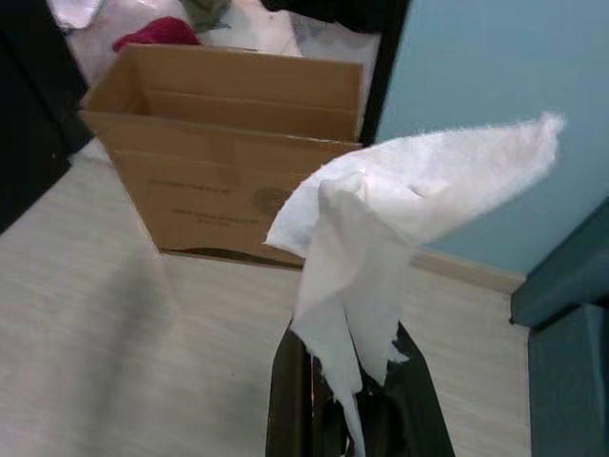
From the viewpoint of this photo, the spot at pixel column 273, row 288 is 33.9 in away.
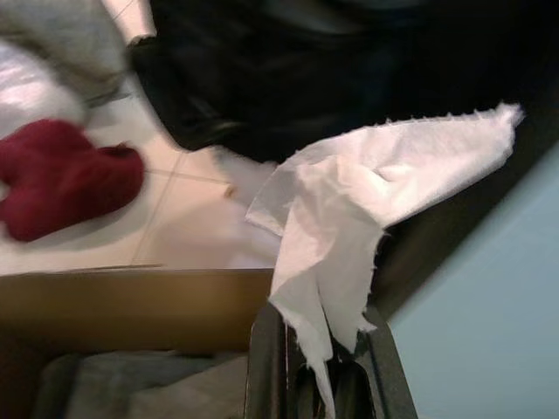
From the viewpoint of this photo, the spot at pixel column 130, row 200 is 37.5 in away.
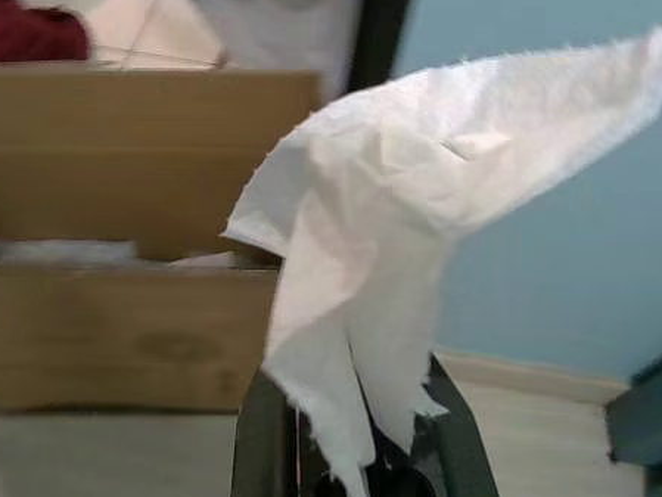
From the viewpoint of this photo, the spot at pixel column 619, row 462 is 32.3 in away.
